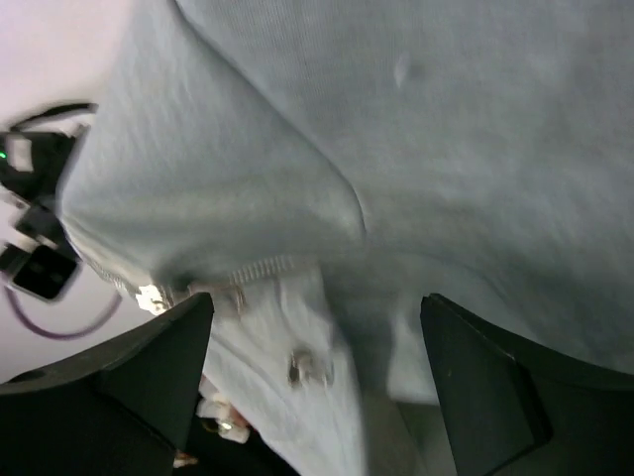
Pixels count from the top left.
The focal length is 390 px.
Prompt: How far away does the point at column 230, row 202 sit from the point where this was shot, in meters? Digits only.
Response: 0.180

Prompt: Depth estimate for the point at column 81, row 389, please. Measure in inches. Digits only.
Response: 2.6

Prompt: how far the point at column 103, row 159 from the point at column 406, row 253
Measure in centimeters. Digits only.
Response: 16.8

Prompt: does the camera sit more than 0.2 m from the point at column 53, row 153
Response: yes

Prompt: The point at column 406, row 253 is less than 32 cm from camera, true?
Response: yes

